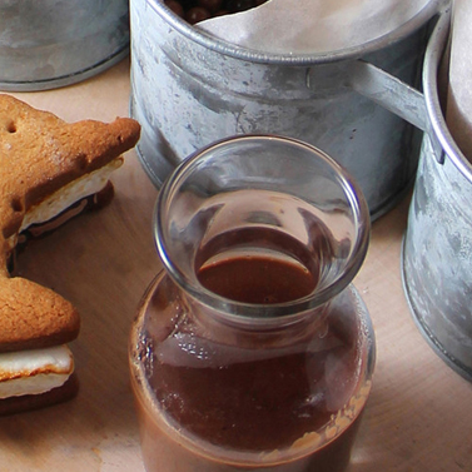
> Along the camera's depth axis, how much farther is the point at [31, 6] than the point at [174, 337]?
Relative to the point at [174, 337], the point at [31, 6] is further back by 10.2 centimeters.
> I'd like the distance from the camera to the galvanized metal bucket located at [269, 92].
From where the picture was taken, the galvanized metal bucket located at [269, 92] is about 51.3 centimeters away.
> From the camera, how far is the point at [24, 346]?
The distance from the camera to the point at [24, 346] is 50.3 centimeters.
